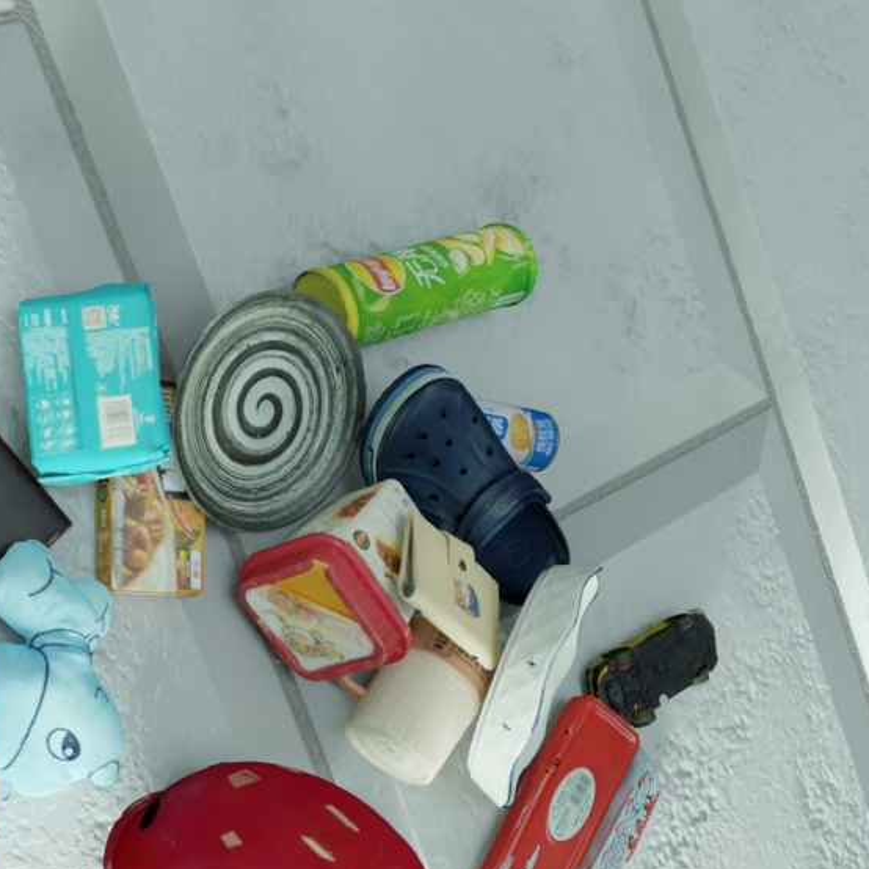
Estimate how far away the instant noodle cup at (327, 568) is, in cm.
107.2
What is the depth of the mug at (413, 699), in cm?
111.2
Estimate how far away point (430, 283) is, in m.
1.12
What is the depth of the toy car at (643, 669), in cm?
129.9
